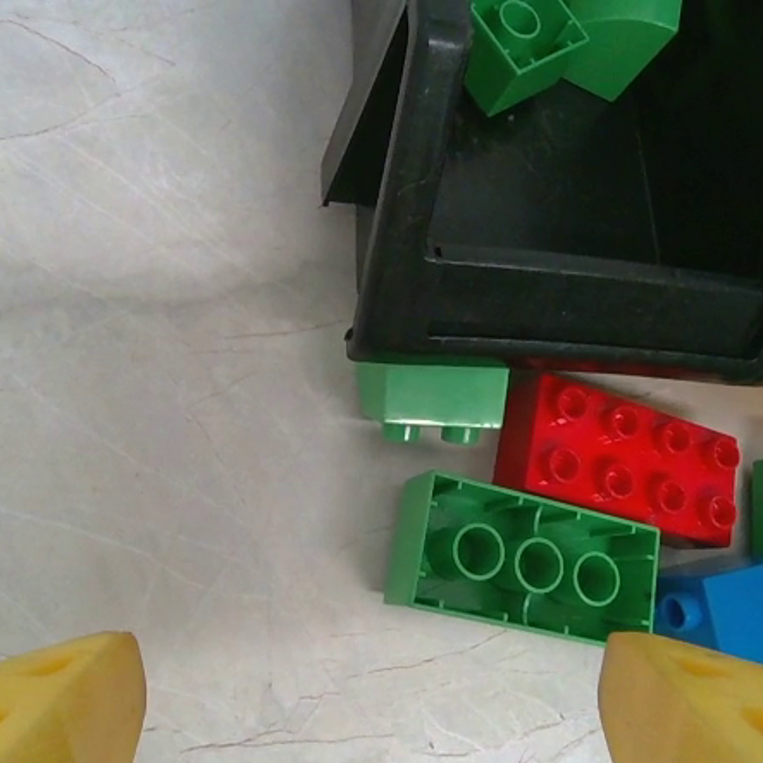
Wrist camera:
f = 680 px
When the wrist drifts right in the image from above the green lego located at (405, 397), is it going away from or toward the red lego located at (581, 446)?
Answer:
Toward.
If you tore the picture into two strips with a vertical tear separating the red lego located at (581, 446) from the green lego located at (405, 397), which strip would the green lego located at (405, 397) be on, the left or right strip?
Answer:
Left.
